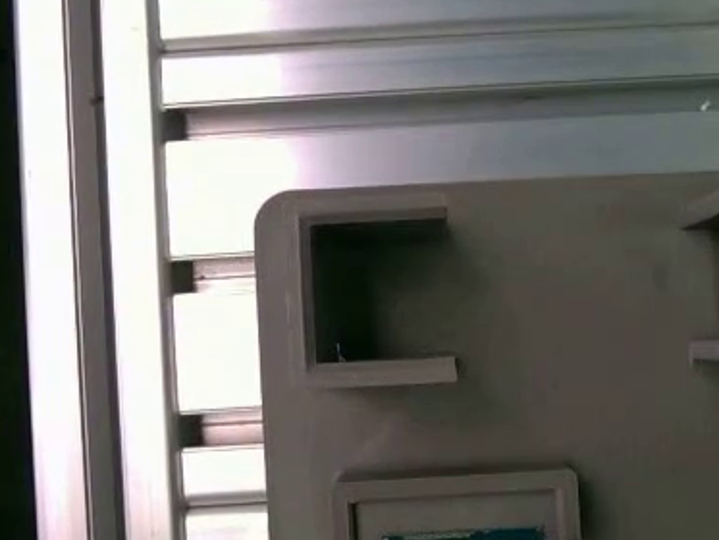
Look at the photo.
The camera sees point (633,54) at a depth of 198 mm.
Point (176,475) appears at a camera distance of 201 mm.
The distance between the camera and point (249,87) comes out to 206 mm.
Point (68,172) appears at a camera distance of 209 mm.
Seen from the camera, point (257,477) lies at a depth of 198 mm.
The distance between the lens and point (234,319) is 201 mm.
By my estimate, point (79,157) is 210 mm from the camera.
